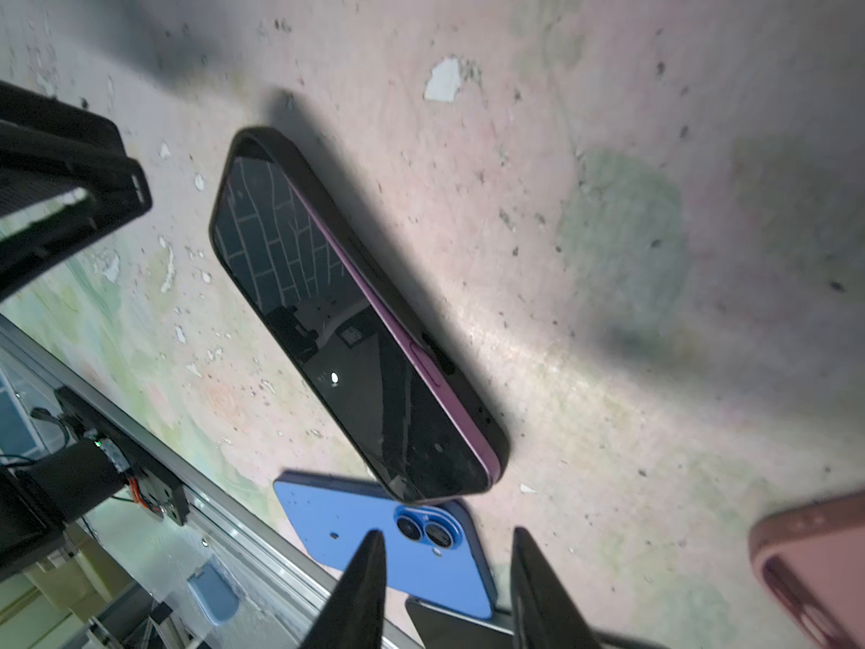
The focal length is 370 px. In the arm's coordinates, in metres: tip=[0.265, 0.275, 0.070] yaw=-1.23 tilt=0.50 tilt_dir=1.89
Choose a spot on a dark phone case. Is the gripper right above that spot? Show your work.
Dark phone case: pixel (466, 387)
Where the gripper would land: (508, 419)
Gap right in the image ~ -0.015 m
Gap up in the image ~ 0.011 m
Image right, in the arm's axes = (cos(yaw), sin(yaw)) = (cos(-1.23), sin(-1.23)) = (0.334, -0.942)
Image up, in the arm's axes = (-sin(yaw), cos(yaw)) = (0.942, 0.334)
Move = gap right * image right + gap up * image up = -0.015 * (0.334, -0.942) + 0.011 * (0.942, 0.334) = (0.005, 0.018) m
Target = tip + move = (0.265, 0.275) + (0.005, 0.018) = (0.270, 0.293) m
Distance to move = sqrt(0.005**2 + 0.018**2) = 0.019 m
Lined up (within 0.02 m)? 0.019 < 0.02, so yes
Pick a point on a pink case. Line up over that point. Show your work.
Pink case: pixel (857, 561)
Where the gripper would land: (508, 419)
Gap right in the image ~ 0.103 m
Gap up in the image ~ -0.010 m
Image right, in the arm's axes = (cos(yaw), sin(yaw)) = (cos(-1.23), sin(-1.23)) = (0.334, -0.942)
Image up, in the arm's axes = (-sin(yaw), cos(yaw)) = (0.942, 0.334)
Move = gap right * image right + gap up * image up = 0.103 * (0.334, -0.942) + (-0.010) * (0.942, 0.334) = (0.025, -0.100) m
Target = tip + move = (0.265, 0.275) + (0.025, -0.100) = (0.290, 0.175) m
Distance to move = sqrt(0.025**2 + (-0.100)**2) = 0.103 m
Lined up before the move (within 0.02 m)? 0.103 >= 0.02, so no
